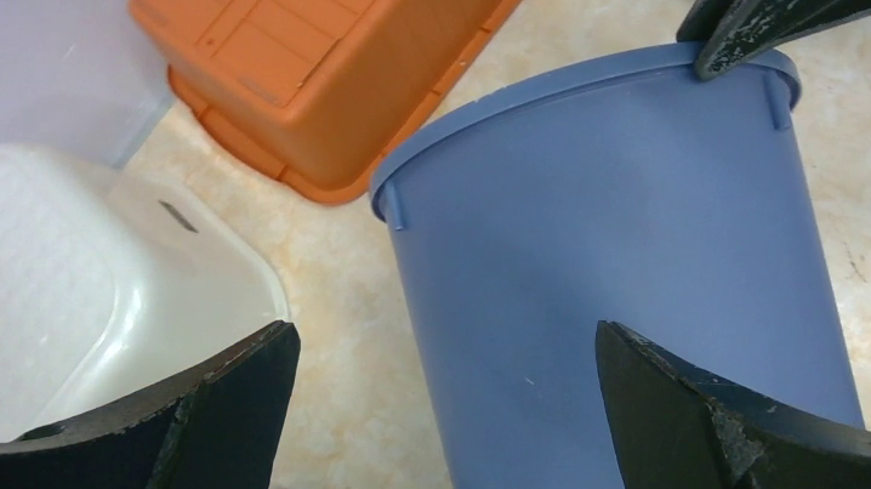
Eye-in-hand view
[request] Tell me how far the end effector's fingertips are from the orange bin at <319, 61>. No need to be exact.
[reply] 317 millimeters
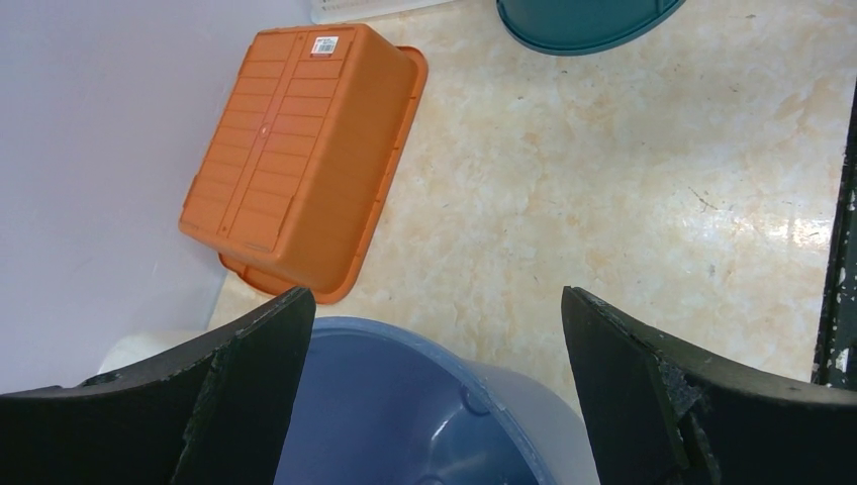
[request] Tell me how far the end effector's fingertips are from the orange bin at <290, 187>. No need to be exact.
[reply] 408 millimeters
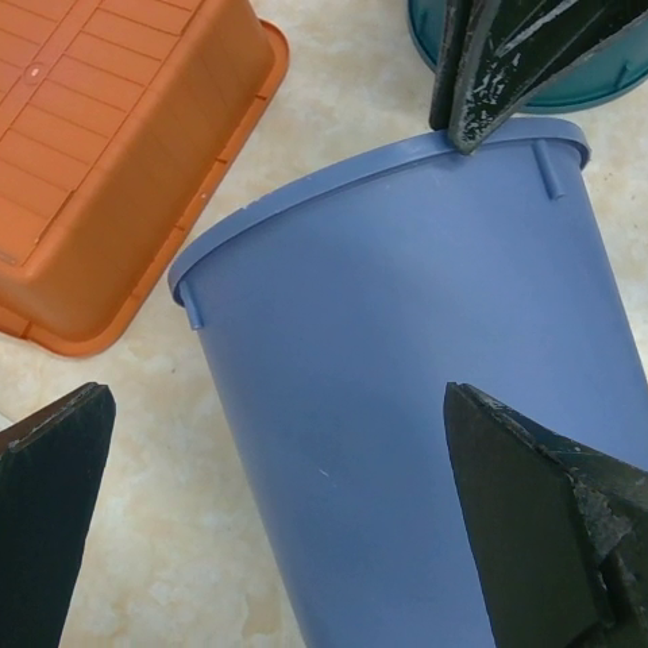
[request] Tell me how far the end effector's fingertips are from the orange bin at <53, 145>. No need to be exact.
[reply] 386 millimeters
